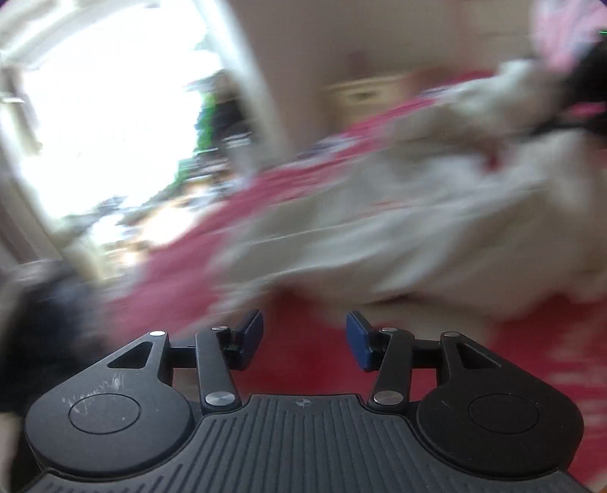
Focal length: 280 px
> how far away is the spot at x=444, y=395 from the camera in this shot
0.2 feet
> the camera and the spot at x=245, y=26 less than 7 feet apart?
yep
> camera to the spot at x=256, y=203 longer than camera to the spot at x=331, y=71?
nope
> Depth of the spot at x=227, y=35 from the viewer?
4.3 feet
